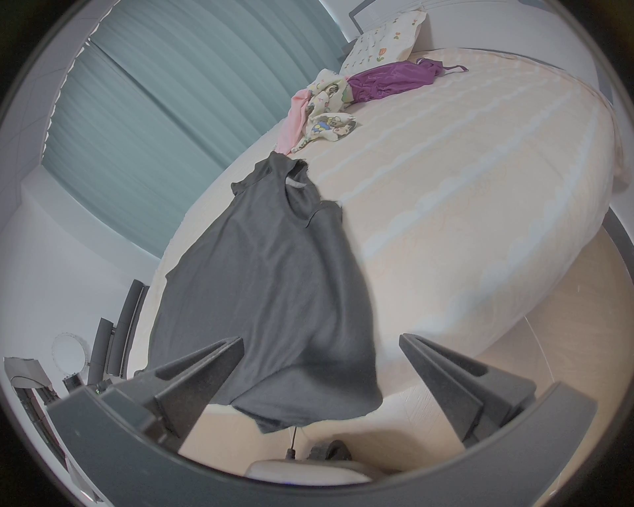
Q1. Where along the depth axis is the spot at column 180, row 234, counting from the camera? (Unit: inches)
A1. ~35.2 inches

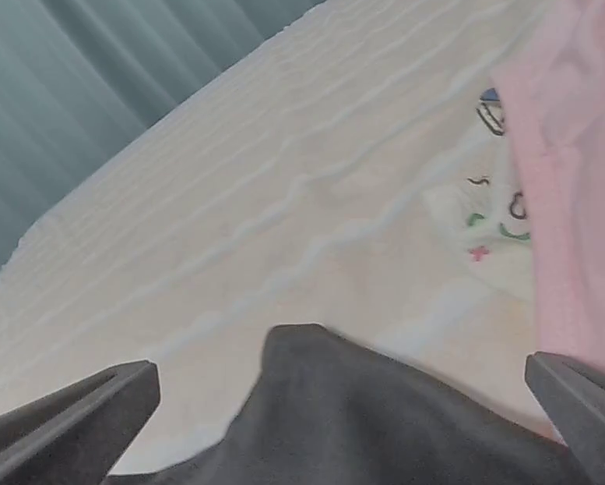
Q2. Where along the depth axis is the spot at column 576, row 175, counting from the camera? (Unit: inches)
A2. ~4.1 inches

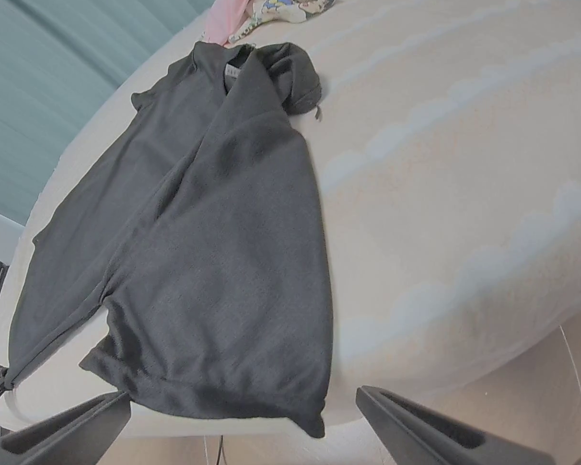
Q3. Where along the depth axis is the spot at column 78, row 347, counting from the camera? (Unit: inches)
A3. ~6.1 inches

